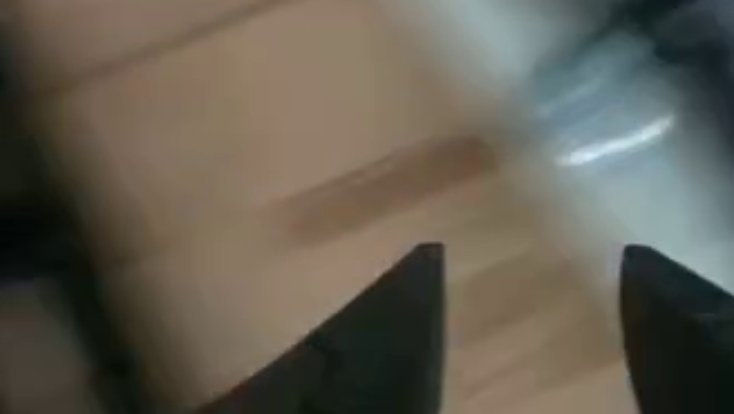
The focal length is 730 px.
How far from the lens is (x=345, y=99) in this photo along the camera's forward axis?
22.4 centimetres

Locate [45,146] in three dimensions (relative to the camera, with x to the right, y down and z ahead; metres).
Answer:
(-0.094, -0.018, 0.228)

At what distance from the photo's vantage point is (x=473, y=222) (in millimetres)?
226

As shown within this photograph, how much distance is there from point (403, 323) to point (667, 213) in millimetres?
167

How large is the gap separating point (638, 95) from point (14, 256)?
18.5 cm

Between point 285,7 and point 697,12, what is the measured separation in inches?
4.97

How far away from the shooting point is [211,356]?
241 mm

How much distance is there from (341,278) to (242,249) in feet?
0.106

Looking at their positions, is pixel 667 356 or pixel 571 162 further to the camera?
pixel 571 162

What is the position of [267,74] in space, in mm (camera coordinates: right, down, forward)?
(-30, -41, 227)

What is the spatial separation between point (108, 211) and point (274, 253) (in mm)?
52

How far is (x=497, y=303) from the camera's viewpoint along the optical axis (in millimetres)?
230

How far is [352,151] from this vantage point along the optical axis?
227mm

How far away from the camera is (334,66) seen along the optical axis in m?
0.222

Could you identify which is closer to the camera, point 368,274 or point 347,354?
point 347,354

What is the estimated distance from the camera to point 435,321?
0.088m

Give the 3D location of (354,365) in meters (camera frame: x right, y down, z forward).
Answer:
(-0.001, 0.015, 0.070)

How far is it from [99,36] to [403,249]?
11.2 centimetres

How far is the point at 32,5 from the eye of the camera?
228 millimetres

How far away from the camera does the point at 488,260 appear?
0.746ft
